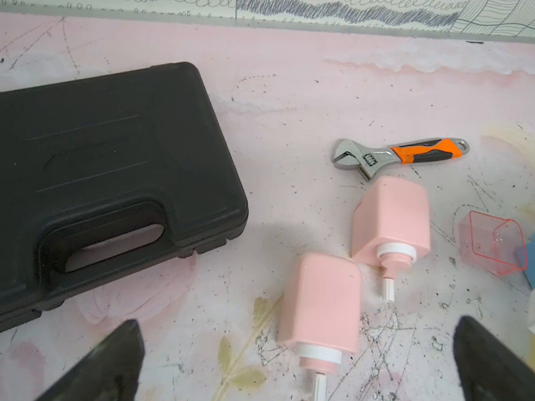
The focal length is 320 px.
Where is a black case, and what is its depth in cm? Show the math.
Pixel: (70, 194)
Edge pixels: (43, 85), (85, 291)
Size in pixels = sqrt((85 - 43)**2 + (291 - 85)**2) = 210 px
True size ~ 18.5 cm
Depth = focal length * true size / size in pixels = 320 * 18.5 / 210 = 28.2 cm
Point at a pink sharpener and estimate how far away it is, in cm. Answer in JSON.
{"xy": [321, 308], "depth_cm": 24.2}
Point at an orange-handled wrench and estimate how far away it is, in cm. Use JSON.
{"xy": [402, 154], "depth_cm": 41.7}
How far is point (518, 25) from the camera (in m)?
0.651
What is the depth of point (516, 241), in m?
0.398
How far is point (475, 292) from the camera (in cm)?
35.5
